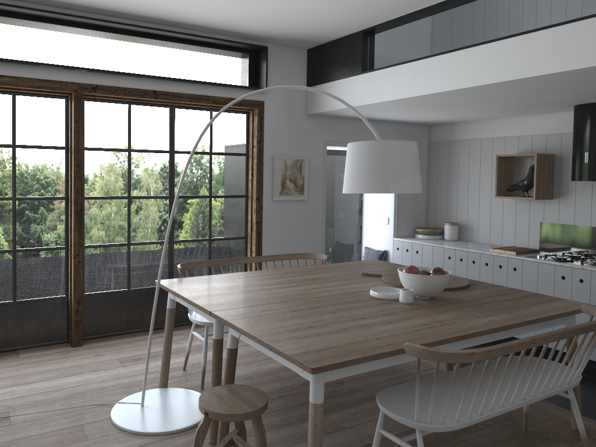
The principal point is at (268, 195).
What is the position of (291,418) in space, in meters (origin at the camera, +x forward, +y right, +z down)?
(3.16, 0.15, 1.36)

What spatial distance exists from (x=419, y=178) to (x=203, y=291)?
4.87 ft

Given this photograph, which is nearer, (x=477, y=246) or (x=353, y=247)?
(x=477, y=246)

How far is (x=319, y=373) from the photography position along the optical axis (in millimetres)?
2074

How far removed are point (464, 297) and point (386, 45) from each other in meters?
2.44

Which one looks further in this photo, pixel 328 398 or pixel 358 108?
pixel 358 108

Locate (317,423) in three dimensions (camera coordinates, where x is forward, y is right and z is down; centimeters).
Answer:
(206, 20, 91)

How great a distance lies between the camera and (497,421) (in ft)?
10.3

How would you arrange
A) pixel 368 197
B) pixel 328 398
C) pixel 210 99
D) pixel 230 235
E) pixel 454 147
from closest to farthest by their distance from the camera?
pixel 328 398 < pixel 210 99 < pixel 230 235 < pixel 454 147 < pixel 368 197

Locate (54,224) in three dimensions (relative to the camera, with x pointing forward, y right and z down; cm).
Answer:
(442, -184, 24)

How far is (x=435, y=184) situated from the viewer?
21.1 ft

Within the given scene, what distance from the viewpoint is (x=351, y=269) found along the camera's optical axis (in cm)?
408

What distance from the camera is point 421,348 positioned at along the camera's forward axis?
2047 millimetres

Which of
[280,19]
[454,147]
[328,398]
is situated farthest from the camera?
[454,147]

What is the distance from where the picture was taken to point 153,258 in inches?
192

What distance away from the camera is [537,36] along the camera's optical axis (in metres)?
3.31

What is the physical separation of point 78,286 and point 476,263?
3850mm

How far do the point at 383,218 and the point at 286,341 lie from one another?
4.37 m

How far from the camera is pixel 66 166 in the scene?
14.6 feet

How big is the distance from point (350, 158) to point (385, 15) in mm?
1991

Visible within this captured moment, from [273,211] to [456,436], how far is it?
2.90 metres

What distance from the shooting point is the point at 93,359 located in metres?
4.10

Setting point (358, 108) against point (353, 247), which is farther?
point (353, 247)
